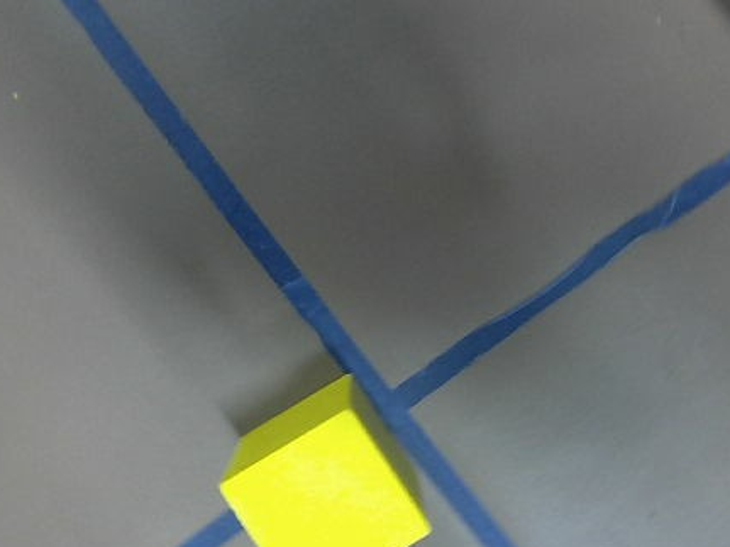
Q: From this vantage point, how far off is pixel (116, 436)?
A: About 30.2 cm
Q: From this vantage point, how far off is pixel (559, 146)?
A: About 29.3 cm
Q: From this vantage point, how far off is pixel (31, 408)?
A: About 30.0 cm
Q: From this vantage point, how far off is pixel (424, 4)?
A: About 28.8 cm
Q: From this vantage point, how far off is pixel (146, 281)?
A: About 29.7 cm
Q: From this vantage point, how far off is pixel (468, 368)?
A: About 30.0 cm
